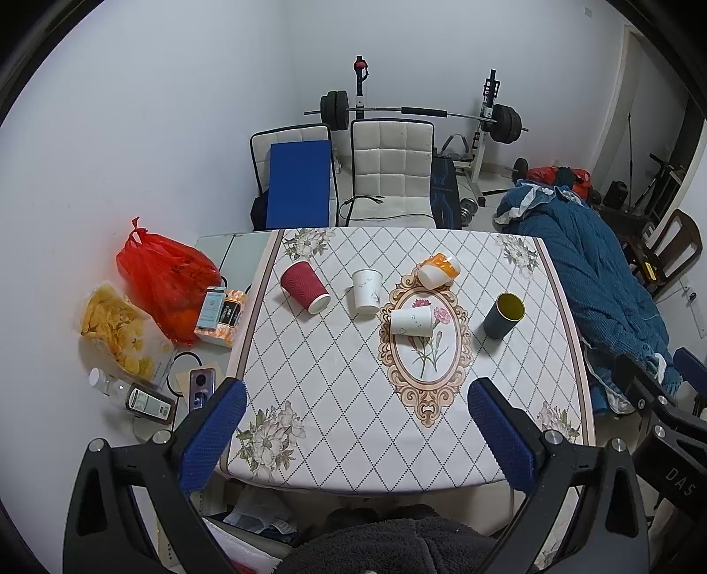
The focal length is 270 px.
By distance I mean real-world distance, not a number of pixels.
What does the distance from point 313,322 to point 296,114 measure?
1.865m

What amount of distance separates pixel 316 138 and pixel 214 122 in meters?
0.510

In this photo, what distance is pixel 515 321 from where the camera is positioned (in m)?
0.501

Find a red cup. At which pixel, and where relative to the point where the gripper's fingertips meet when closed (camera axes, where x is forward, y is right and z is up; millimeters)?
(305, 288), offset (493, -116, 63)

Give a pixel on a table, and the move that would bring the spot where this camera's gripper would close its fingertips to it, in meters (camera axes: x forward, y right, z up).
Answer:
(336, 423), offset (0.382, -0.038, -0.216)

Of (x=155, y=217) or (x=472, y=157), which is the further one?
(x=472, y=157)

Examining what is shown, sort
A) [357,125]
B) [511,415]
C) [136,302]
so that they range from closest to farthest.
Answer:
[511,415] < [136,302] < [357,125]

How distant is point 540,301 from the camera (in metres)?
0.636

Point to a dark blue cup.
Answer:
(503, 315)

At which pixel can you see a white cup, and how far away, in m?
(366,292), 0.612 m

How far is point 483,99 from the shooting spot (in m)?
1.629

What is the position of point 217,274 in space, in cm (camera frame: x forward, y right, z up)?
(68.4, -38.2, 7.0)

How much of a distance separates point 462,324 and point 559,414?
346 mm

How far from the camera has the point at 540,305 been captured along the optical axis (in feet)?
2.066

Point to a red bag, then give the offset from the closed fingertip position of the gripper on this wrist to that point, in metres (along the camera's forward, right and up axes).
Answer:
[165,273], offset (0.411, -0.461, 0.101)

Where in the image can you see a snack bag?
(117,326)

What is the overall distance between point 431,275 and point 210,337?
0.556 m

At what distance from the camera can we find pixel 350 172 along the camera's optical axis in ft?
7.321

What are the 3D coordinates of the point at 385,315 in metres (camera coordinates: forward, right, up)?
(0.644, 0.074, -0.038)

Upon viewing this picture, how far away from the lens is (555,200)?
1.384m

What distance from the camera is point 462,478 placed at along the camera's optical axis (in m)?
0.427

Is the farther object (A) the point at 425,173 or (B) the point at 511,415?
(A) the point at 425,173

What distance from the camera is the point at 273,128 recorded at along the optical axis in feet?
4.445
